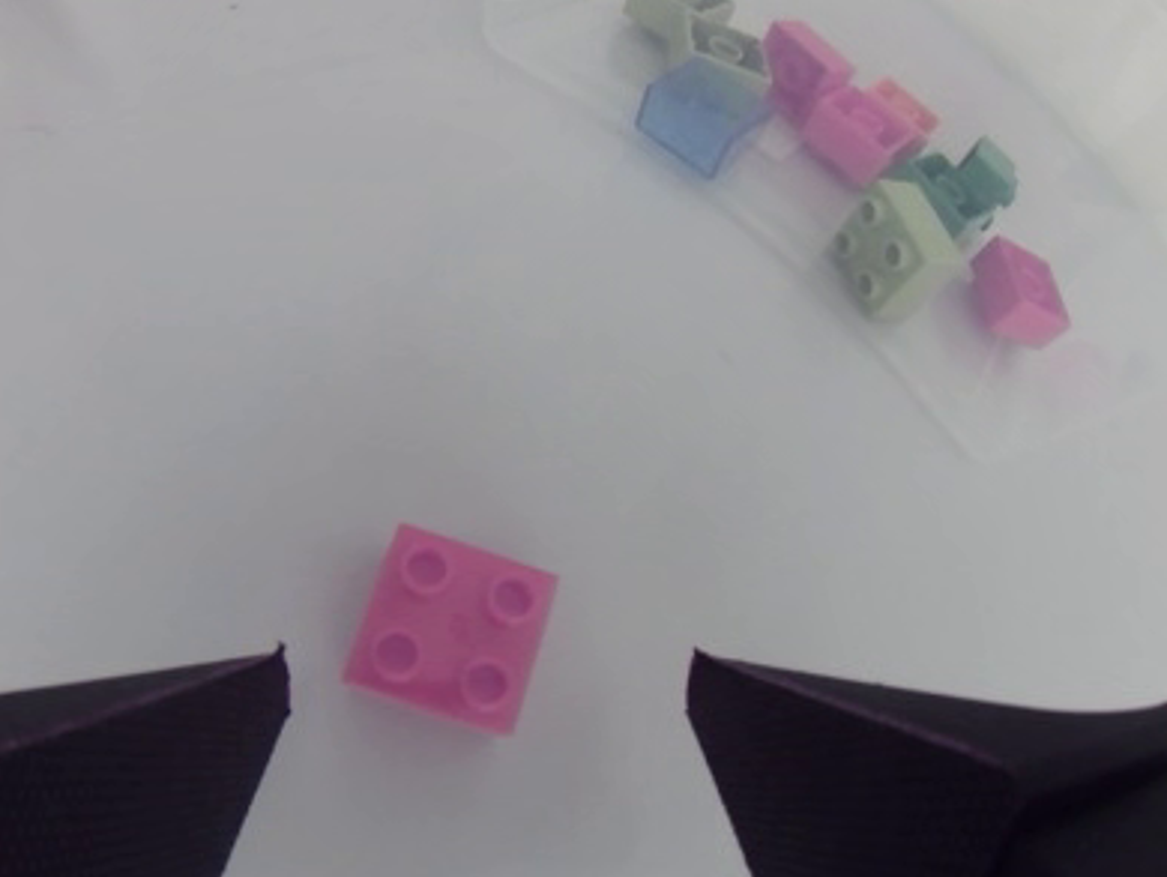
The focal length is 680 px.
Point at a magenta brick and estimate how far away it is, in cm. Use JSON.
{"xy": [812, 70], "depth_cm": 19.2}
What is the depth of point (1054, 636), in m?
0.159
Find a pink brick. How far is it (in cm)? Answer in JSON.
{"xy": [447, 645], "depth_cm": 11.8}
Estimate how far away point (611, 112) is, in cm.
20.1
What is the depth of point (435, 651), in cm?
11.7
